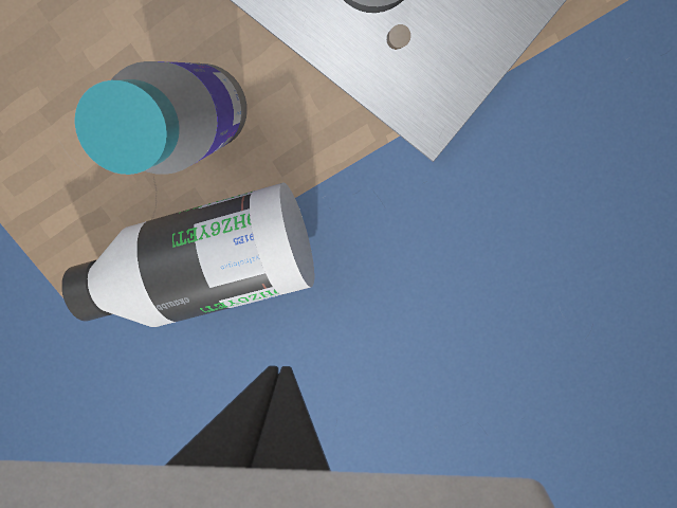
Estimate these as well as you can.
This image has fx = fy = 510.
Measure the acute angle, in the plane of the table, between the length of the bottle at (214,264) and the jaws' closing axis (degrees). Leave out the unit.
17
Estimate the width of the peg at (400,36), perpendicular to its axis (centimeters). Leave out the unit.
0.9
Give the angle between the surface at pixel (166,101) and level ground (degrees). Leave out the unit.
90
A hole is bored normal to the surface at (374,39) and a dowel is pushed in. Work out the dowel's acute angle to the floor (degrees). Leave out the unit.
90
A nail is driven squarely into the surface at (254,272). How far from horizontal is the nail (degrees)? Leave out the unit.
80
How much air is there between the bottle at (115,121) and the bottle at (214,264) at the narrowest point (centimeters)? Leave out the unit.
2.3
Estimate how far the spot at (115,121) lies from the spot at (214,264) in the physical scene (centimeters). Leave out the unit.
8.5
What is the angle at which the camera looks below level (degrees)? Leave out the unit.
70
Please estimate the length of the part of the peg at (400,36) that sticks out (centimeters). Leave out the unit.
2.1
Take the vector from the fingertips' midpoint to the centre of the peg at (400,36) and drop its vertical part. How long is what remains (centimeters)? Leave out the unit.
9.5
